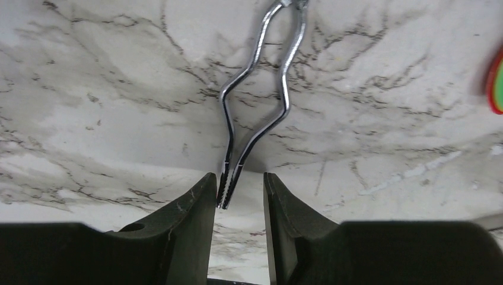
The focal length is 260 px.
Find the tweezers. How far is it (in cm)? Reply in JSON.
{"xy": [228, 183], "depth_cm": 16.2}
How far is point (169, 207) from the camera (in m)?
0.09
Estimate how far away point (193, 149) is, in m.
0.15
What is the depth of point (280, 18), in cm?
10.8
